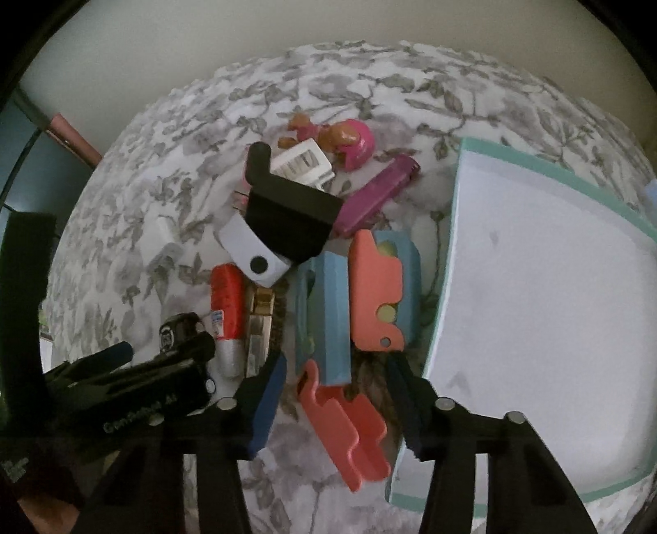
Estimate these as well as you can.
* **depth reading for the surface at (x=326, y=143):** 16 centimetres
* **depth at the surface at (x=287, y=140):** 18 centimetres
* **the surface at (x=341, y=133) depth value:** 15 centimetres
* **the surface at (x=287, y=140) to the surface at (x=312, y=339) straight line:** 15 centimetres
* **depth to the surface at (x=210, y=177):** 22 centimetres
* **camera range to the surface at (x=329, y=125):** 16 centimetres
* **Euclidean distance the surface at (x=341, y=133) to the surface at (x=210, y=177):** 15 centimetres
